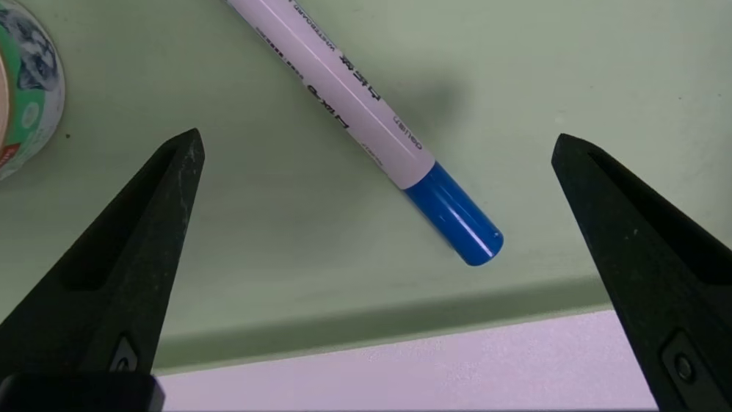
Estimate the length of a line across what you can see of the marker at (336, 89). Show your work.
Physical size ≈ 1.5 cm
Edges: (320, 103), (357, 71)
Size in pixels = sqrt((357 - 320)^2 + (103 - 71)^2) = 49 px
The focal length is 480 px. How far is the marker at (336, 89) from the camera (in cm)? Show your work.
Depth = focal length * physical size / size in pixels = 480 * 1.5 / 49 = 14.7 cm
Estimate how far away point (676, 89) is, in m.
0.17
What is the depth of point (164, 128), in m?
0.16
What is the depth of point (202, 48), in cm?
15.8
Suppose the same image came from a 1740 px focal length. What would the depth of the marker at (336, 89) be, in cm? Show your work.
Depth = focal length * physical size / size in pixels = 1740 * 1.5 / 49 = 53.3 cm
